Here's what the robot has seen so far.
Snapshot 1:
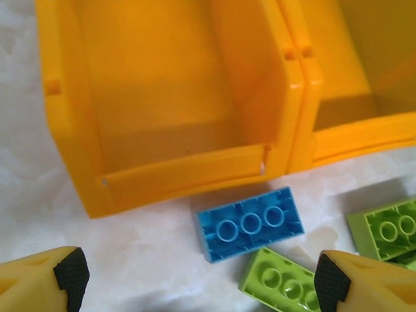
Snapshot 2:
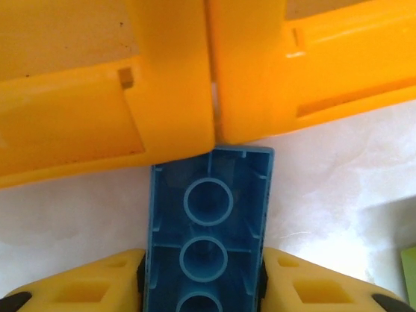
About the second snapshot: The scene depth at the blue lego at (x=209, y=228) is 8.3 cm.
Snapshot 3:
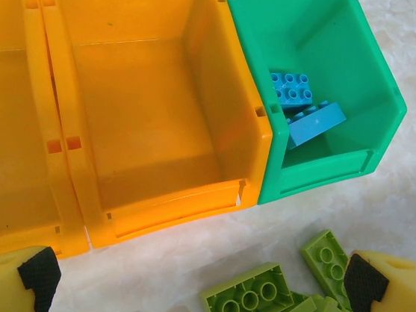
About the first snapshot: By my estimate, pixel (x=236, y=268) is 19.8 cm from the camera.
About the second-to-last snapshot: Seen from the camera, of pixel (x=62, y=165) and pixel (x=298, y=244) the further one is pixel (x=298, y=244).
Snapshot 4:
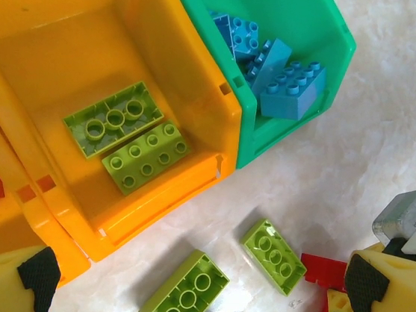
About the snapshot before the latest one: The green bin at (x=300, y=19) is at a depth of 29.8 cm.
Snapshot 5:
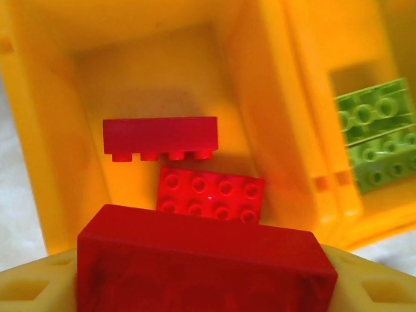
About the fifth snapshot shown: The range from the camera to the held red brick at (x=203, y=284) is 6.8 cm.
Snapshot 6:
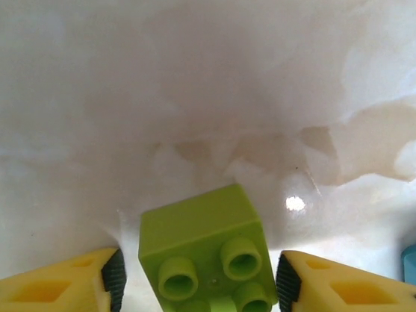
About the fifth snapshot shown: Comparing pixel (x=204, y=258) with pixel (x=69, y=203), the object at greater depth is pixel (x=69, y=203).
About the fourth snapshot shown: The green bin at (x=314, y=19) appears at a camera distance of 23.6 cm.
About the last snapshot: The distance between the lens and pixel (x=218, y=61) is 7.5 cm.
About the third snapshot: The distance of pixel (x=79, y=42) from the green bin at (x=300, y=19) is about 21.3 cm.
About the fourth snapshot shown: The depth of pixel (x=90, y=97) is 22.3 cm.
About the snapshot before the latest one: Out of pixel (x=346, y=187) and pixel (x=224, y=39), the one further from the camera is pixel (x=224, y=39).
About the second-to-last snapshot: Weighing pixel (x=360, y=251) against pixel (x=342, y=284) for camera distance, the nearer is pixel (x=342, y=284).
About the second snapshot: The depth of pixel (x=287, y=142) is 10.0 cm.
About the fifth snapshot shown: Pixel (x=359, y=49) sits 21.4 cm from the camera.
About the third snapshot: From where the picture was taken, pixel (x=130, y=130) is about 24.0 cm away.
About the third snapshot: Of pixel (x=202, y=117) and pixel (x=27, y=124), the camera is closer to pixel (x=27, y=124).
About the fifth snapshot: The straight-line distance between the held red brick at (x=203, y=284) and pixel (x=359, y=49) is 21.2 cm.
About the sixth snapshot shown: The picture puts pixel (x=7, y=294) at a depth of 6.2 cm.
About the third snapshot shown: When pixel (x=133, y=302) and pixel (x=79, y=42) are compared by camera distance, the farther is pixel (x=79, y=42).
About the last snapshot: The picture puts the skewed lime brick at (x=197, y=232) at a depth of 7.4 cm.
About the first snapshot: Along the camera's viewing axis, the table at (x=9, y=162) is 18.5 cm out.
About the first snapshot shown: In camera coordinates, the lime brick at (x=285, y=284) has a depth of 19.0 cm.
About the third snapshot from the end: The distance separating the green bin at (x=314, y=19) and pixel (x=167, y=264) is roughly 22.9 cm.
